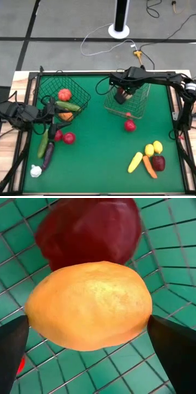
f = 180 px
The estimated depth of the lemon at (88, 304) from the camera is 10 cm.
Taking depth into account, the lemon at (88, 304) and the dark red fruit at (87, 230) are 6 cm apart.
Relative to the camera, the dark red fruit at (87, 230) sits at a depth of 13 cm.
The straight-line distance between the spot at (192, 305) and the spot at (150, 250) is 11 cm.
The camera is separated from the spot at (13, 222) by 17 cm.
